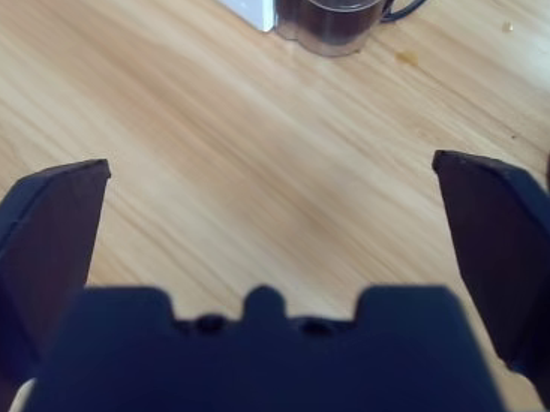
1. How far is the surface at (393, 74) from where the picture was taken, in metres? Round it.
Roughly 0.35 metres.
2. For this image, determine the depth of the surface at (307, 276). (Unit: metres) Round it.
I'd estimate 0.32 metres.
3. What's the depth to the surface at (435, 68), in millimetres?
It's 353 millimetres away.
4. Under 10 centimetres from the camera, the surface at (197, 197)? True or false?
False
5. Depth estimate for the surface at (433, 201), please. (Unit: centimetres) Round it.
33 centimetres from the camera.
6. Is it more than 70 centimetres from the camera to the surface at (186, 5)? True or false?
False
